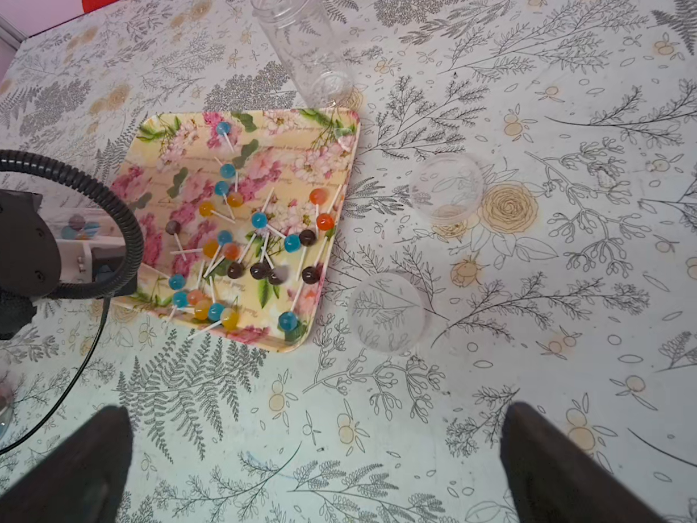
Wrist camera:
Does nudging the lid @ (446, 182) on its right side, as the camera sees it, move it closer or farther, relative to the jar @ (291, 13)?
closer
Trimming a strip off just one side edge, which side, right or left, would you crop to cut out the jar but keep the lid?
left
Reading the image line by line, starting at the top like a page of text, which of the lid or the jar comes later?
the lid
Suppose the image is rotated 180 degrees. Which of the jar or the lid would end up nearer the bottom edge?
the jar
